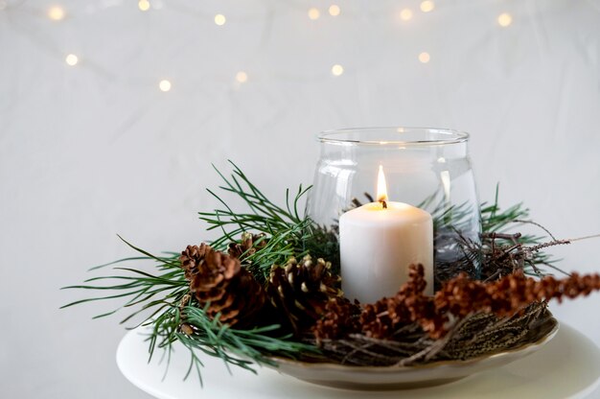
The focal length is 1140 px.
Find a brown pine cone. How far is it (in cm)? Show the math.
Pixel: (222, 286)
Endpoints: (185, 249), (258, 320)
Size in the image = √((258 − 185)² + (320 − 249)²) = 102 px
Real size ≈ 7.3 cm
Distance = focal length × real size ÷ size in the image = 1140 × 7.3 ÷ 102 = 81.6 cm
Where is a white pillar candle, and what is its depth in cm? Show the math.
Pixel: (383, 247)
Endpoints: (353, 299), (407, 204)
Size in the image = √((407 − 353)² + (299 − 204)²) = 109 px
Real size ≈ 8.3 cm
Distance = focal length × real size ÷ size in the image = 1140 × 8.3 ÷ 109 = 86.8 cm
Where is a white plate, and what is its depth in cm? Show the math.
Pixel: (406, 373)
Endpoints: (280, 371), (554, 335)
Size in the image = √((554 − 280)² + (371 − 335)²) = 276 px
Real size ≈ 19.2 cm
Distance = focal length × real size ÷ size in the image = 1140 × 19.2 ÷ 276 = 79.3 cm
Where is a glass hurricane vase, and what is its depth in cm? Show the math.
Pixel: (408, 181)
Endpoints: (320, 147), (479, 220)
Size in the image = √((479 − 320)² + (220 − 147)²) = 175 px
Real size ≈ 13.7 cm
Distance = focal length × real size ÷ size in the image = 1140 × 13.7 ÷ 175 = 89.2 cm
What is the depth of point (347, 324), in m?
0.810
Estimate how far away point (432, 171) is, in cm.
87.6
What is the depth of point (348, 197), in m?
0.900
